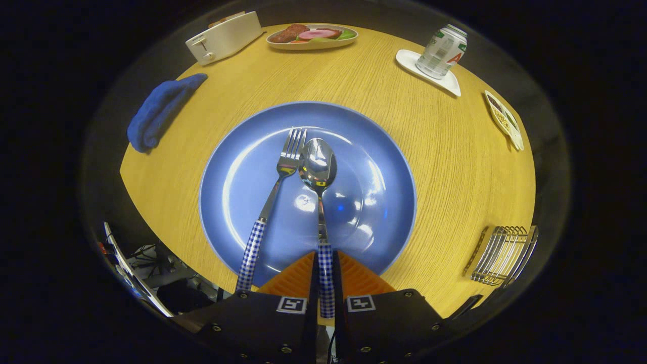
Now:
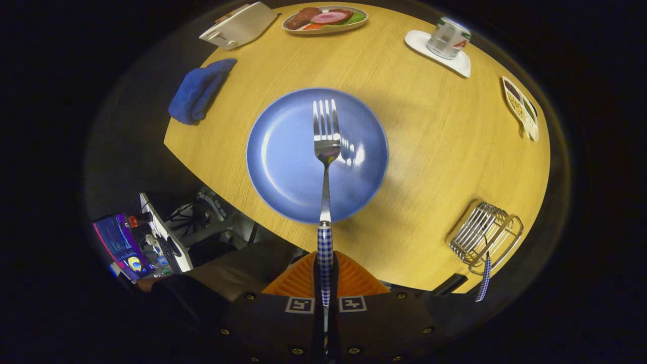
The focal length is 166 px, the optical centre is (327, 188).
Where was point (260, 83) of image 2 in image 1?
[228, 102]
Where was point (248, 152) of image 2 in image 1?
[203, 190]
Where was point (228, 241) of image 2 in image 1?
[196, 287]
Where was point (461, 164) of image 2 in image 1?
[470, 191]
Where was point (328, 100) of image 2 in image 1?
[316, 122]
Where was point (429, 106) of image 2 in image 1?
[432, 131]
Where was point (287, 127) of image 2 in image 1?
[258, 158]
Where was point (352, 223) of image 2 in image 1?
hidden
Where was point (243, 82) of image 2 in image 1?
[209, 100]
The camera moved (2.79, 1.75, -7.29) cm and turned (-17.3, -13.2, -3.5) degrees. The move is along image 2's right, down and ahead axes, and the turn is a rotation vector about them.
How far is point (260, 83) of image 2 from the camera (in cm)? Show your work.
Same point in image 1: (228, 102)
Lens distortion: too large to triangulate
Depth ≈ 22.9 cm
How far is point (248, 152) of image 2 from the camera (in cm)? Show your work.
Same point in image 1: (203, 190)
Lens distortion: too large to triangulate
Depth ≈ 22.1 cm
